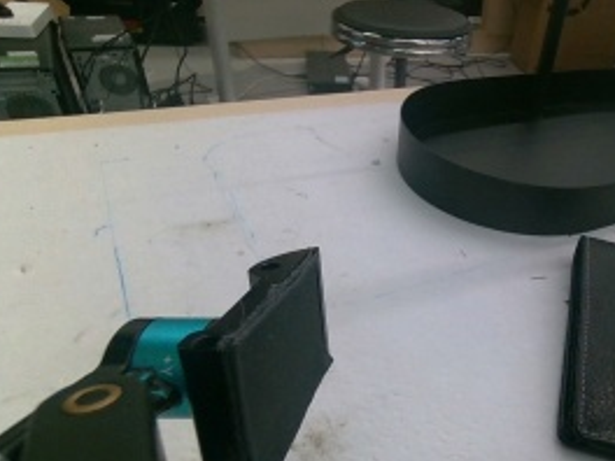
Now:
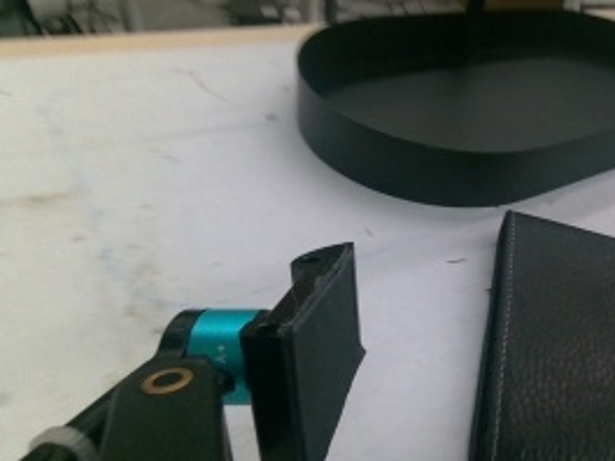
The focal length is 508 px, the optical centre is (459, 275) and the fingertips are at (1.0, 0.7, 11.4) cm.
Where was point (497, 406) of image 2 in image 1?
[581, 386]
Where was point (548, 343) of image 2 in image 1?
out of view
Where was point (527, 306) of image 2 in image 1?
[603, 313]
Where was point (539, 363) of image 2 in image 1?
out of view
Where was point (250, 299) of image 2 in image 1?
[372, 301]
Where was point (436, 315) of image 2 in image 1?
[524, 319]
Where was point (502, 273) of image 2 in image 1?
[579, 286]
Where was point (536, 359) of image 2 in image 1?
[613, 353]
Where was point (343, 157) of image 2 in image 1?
[439, 193]
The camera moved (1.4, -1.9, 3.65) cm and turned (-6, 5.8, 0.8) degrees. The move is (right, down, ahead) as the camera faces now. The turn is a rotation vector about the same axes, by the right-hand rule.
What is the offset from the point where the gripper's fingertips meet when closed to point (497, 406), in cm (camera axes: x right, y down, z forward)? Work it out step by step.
Same point in image 1: (581, 386)
Lens distortion: small
Without the rotation = (581, 386) rotated by (6, -5.8, -0.8) degrees = (527, 328)
Parallax in y = 328 − 406 = -78 px
Pixels from centre = 328 − 275 = 53 px
Depth = (focal length × move down − pixels from centre × move ahead) ÷ parallax = (508 × (-1.9) − 53 × 3.65) ÷ (-78) = (-965.2 − 193.45) ÷ (-78) = -1158.65 ÷ (-78) = 14.9 cm
Right of the camera = (x − centre x) × depth ÷ focal length = (497 − 459) × 14.9 ÷ 508 = 1.1 cm
Down from the camera = (y − centre y) × depth ÷ focal length = (406 − 275) × 14.9 ÷ 508 = 3.8 cm
From the fingertips = (right, down, depth) − fingertips = (1.1, 3.8, 14.9) − (1.0, 0.7, 11.4) = (0.1, 3.1, 3.5) cm
If I closed now, would that point be between the fingertips? no
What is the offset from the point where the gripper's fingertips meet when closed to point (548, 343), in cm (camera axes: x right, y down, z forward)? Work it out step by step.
Same point in image 1: out of view, so can't triangulate
Depth by eye ≈ 17.2 cm
Right of the camera = (x − centre x) × depth ÷ focal length = (548 − 459) × 17.2 ÷ 508 = 3.0 cm
Down from the camera = (y − centre y) × depth ÷ focal length = (343 − 275) × 17.2 ÷ 508 = 2.3 cm
From the fingertips = (right, down, depth) − fingertips = (3.0, 2.3, 17.2) − (1.0, 0.7, 11.4) = (2.0, 1.6, 5.8) cm
If I closed now, would that point be between the fingertips? no
